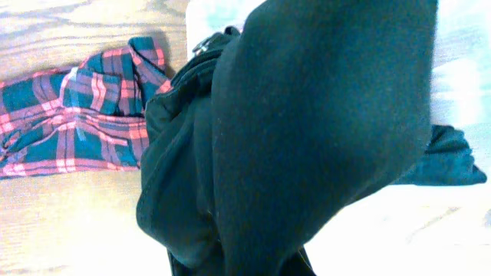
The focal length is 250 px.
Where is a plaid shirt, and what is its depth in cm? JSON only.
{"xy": [77, 115], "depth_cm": 39.8}
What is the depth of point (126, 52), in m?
0.404
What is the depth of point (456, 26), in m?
0.442
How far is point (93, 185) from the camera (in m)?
0.434
